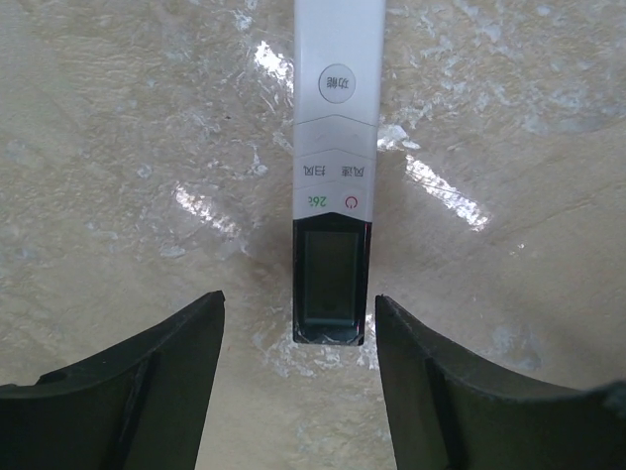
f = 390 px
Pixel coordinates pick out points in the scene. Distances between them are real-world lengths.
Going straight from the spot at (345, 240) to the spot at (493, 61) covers 8.6 cm.
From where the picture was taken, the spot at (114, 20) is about 14.9 cm away.
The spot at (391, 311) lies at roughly 12.0 cm from the camera.
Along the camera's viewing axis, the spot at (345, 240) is 13.9 cm out.
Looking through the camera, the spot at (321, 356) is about 18.3 cm away.
